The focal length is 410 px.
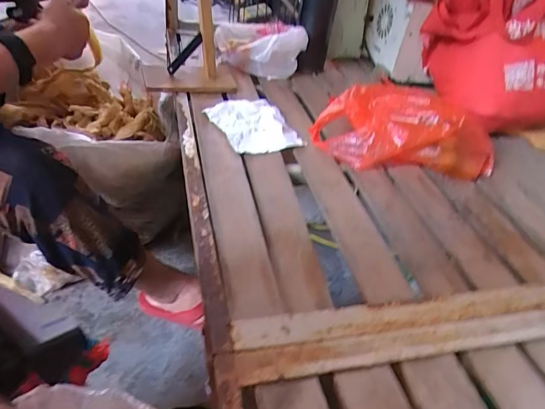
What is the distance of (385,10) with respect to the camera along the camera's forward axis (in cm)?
95.4

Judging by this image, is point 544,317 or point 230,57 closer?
point 544,317

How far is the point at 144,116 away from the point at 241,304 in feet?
1.641

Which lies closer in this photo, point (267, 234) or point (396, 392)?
point (396, 392)

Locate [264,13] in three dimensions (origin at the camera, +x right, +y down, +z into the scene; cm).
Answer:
(-4.8, -110.2, 234.8)

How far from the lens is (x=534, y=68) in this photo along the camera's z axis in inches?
27.99

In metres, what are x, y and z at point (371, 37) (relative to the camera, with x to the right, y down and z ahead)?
(0.246, -0.415, 1.011)

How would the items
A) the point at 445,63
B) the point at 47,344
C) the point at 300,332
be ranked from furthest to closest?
1. the point at 445,63
2. the point at 300,332
3. the point at 47,344

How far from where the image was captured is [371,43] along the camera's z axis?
1.012 meters

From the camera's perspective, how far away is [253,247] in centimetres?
48.7

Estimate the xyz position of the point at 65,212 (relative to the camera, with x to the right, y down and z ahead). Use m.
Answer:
(-0.275, 0.011, 0.540)

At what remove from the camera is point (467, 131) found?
2.081 ft

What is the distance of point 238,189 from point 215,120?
0.168 metres

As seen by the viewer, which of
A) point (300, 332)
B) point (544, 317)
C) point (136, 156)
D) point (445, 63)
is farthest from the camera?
point (445, 63)

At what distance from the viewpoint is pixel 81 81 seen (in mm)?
836

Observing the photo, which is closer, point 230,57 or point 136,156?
point 136,156

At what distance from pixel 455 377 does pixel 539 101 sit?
59.1 cm

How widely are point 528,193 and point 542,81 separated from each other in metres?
0.216

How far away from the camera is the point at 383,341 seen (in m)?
0.409

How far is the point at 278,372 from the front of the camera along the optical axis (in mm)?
369

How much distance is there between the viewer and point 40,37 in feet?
1.978

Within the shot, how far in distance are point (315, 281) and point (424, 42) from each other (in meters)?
0.665
